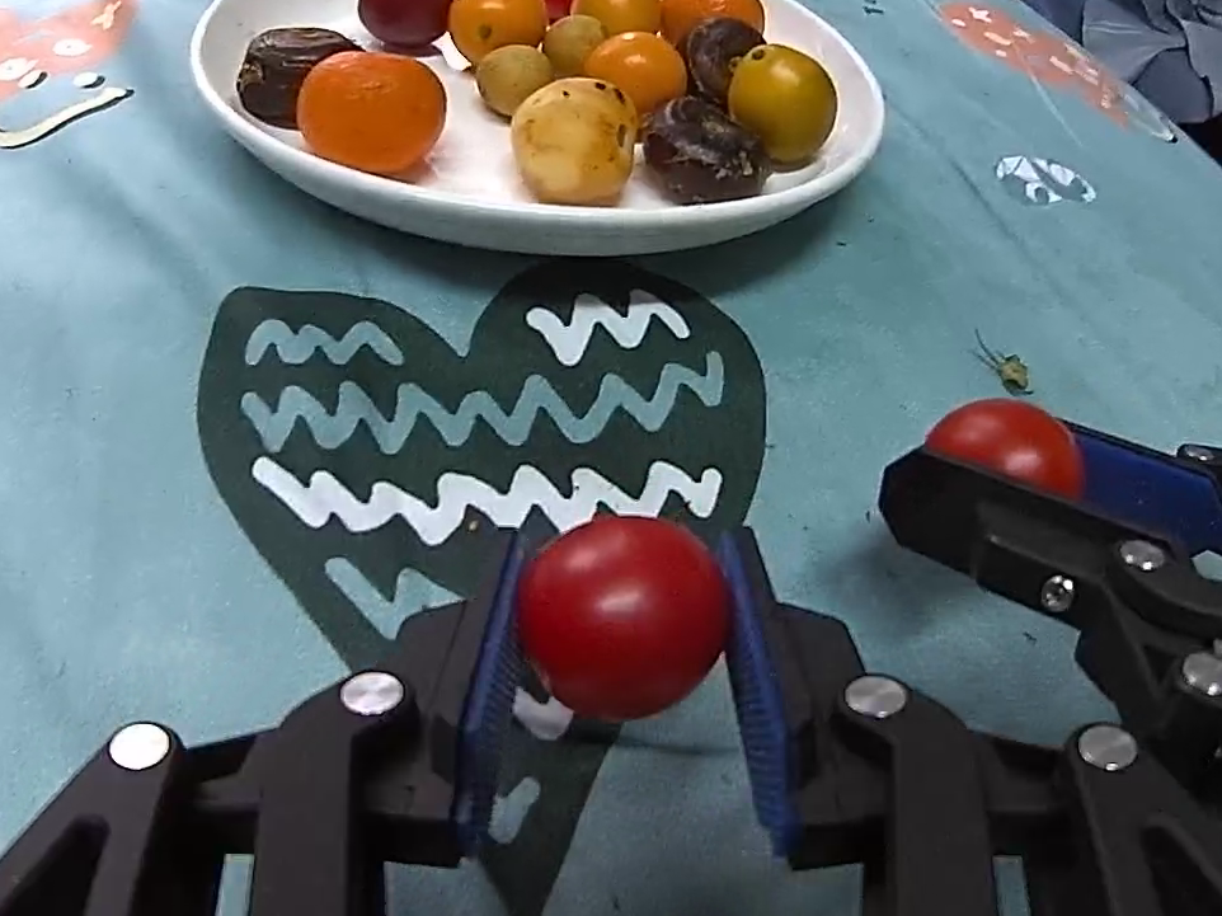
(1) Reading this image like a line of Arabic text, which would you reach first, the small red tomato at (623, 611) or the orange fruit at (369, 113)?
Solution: the small red tomato
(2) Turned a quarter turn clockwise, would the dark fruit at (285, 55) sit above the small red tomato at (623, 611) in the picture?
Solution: yes
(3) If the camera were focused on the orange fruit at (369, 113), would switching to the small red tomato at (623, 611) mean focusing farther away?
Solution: no
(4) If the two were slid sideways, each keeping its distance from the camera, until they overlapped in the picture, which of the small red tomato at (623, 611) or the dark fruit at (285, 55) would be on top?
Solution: the small red tomato
